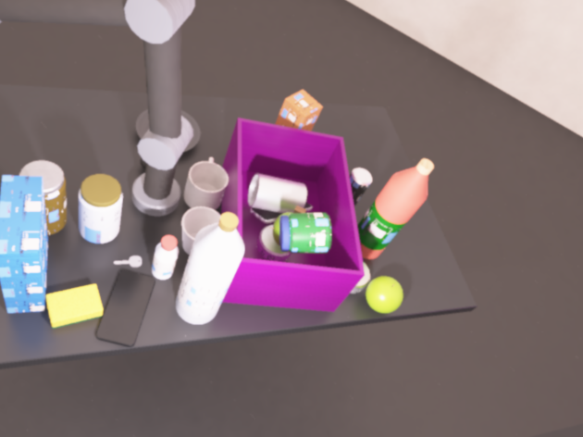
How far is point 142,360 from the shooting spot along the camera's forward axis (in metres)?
1.702

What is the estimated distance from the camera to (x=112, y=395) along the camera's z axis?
1.615 metres

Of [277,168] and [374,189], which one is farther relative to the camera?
[374,189]

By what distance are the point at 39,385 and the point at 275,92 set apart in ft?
5.561

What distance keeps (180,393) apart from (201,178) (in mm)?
774

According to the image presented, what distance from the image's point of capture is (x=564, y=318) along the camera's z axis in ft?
7.805

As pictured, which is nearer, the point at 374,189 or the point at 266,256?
the point at 266,256

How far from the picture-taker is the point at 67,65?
2330 millimetres

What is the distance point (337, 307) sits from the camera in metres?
1.185

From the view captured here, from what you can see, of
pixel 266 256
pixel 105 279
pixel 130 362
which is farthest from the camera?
pixel 130 362

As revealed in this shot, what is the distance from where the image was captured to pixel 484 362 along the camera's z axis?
6.919 ft

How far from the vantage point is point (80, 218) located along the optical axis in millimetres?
1066

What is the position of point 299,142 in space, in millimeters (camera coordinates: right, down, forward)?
(19, -183, 1282)

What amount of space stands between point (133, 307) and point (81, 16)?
539 mm

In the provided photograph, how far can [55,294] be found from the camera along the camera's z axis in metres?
0.998

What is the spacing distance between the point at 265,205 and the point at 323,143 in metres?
0.223

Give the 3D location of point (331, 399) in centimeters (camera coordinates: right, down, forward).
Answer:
(13.7, 61.7, 182.5)
